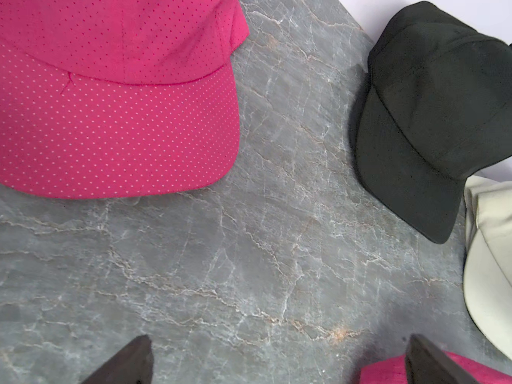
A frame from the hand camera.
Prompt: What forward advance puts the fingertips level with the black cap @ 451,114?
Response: ~8.4 in

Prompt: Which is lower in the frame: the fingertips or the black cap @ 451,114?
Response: The fingertips

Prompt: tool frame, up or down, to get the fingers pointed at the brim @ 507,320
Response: Down

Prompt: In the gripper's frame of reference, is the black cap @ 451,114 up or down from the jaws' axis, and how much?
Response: Up: 1.8 in

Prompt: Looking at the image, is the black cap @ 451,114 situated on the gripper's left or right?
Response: Right

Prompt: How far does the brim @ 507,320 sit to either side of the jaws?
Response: Right: 12.3 in

